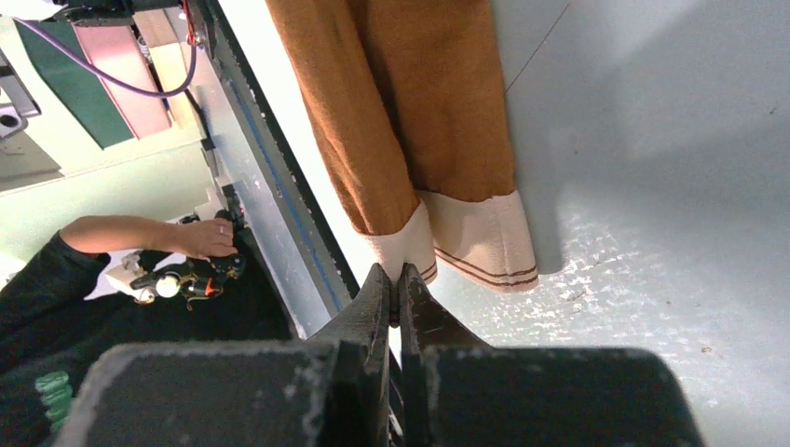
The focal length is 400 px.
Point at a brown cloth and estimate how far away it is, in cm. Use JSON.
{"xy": [411, 113], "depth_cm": 13.7}
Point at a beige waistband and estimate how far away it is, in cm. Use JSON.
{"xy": [484, 241], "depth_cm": 14.8}
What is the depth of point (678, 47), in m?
0.082
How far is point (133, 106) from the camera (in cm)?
85.8
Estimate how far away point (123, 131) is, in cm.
92.1
